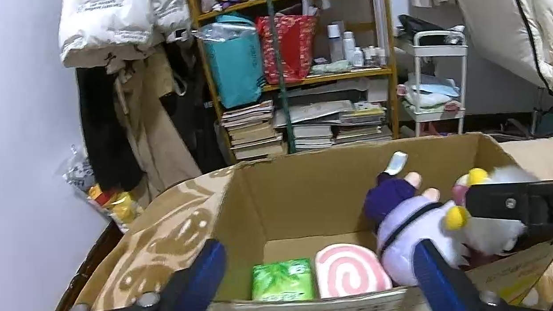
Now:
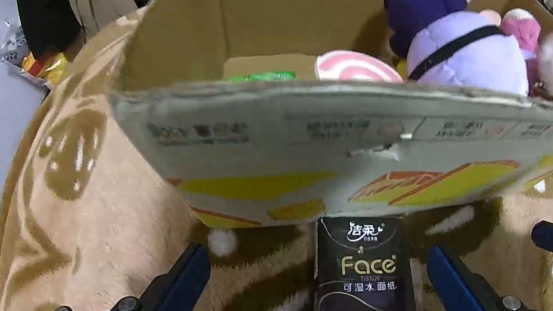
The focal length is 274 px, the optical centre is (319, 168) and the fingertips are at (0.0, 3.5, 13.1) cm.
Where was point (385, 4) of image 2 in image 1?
[367, 198]
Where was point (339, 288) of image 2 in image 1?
out of view
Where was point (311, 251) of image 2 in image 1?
out of view
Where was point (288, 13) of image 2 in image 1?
[303, 210]
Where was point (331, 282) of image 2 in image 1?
out of view
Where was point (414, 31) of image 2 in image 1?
[379, 221]
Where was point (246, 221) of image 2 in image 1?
out of view
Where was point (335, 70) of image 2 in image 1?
[328, 263]
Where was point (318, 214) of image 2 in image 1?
out of view
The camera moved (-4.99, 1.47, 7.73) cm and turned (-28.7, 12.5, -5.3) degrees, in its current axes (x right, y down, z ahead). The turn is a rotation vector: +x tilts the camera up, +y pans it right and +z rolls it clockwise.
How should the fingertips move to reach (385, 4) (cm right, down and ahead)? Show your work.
In image 1: (367, 198)
Lens distortion: too large to triangulate
Depth by eye ≈ 15.0 cm
Right of the camera ≈ 4.3 cm
Down from the camera ≈ -10.6 cm
Offset = (right, down, depth) - fingertips = (4.3, -10.6, 15.0) - (0.0, 3.5, 13.1) = (4.3, -14.1, 1.9) cm
If I closed now, would that point be between the fingertips? no
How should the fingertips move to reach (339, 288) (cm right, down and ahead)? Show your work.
In image 1: out of view, so can't triangulate
Depth by eye ≈ 11.6 cm
Right of the camera ≈ 0.9 cm
Down from the camera ≈ 5.4 cm
Offset = (right, down, depth) - fingertips = (0.9, 5.4, 11.6) - (0.0, 3.5, 13.1) = (0.9, 1.9, -1.5) cm
If I closed now, would that point be between the fingertips? maybe
